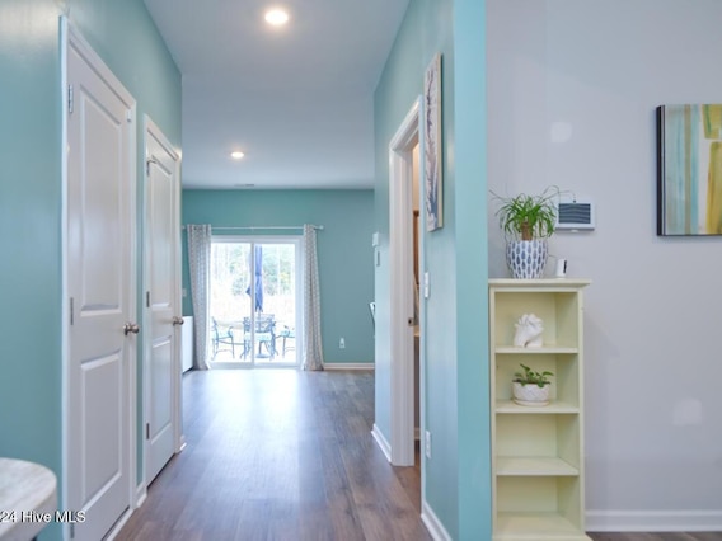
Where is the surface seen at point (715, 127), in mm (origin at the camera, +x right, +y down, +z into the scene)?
(1601, -646, 2770)

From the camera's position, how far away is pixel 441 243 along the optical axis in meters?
2.66

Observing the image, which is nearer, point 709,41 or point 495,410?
point 495,410

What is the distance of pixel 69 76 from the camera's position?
2204mm

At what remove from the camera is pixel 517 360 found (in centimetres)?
264

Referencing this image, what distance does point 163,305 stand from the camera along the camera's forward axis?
3.77 m

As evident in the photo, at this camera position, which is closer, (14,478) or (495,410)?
(14,478)

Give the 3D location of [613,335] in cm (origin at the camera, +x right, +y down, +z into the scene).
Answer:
(113, 29, 276)

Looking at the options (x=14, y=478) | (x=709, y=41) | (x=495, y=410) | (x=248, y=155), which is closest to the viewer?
(x=14, y=478)

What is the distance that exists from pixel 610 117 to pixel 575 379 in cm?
121

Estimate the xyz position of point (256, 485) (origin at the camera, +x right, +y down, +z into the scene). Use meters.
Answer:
(-0.58, 1.19, 3.44)

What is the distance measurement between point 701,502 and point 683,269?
1043mm

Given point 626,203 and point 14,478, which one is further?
point 626,203

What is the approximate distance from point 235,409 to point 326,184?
4.00 metres

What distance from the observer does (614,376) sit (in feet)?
9.02

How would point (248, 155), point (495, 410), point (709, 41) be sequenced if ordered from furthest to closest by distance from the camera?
1. point (248, 155)
2. point (709, 41)
3. point (495, 410)

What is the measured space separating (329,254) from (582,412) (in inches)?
271

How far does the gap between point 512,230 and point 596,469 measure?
3.69 ft

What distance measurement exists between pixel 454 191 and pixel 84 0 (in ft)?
5.12

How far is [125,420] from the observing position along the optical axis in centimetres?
294

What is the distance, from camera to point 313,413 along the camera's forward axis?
5602 mm

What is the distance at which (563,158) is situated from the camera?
2.77 m

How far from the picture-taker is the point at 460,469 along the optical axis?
2.33 meters
